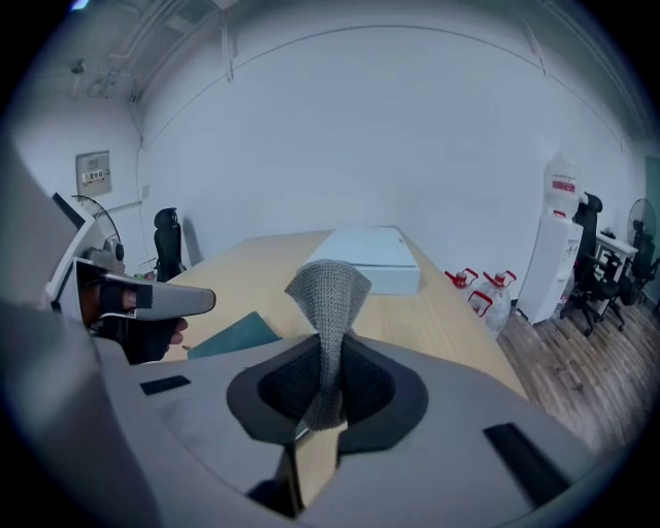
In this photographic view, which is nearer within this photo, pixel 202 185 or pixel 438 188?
pixel 438 188

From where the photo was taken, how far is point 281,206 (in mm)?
983

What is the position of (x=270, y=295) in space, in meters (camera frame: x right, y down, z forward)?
(-0.141, 0.090, 0.351)

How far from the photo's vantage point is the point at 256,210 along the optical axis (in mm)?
1033

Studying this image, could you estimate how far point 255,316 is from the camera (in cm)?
25.4

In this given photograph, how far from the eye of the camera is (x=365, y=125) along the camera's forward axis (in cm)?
70.1

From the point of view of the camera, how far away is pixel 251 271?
495mm

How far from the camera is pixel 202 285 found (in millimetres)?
439

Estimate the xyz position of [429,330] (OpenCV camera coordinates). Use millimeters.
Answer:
(153, 113, 205)

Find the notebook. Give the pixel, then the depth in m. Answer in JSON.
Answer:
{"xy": [235, 335], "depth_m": 0.216}

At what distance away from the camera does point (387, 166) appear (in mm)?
767

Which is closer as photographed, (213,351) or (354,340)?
(354,340)

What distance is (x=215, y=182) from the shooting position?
1.018 m

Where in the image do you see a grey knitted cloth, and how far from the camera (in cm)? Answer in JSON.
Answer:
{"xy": [328, 294], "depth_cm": 10.0}

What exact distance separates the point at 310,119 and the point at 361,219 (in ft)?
2.228

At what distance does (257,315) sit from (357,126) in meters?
0.988

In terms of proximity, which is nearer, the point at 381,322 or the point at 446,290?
the point at 381,322

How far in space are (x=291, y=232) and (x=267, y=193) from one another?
313 mm

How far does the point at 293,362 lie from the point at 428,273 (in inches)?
15.11
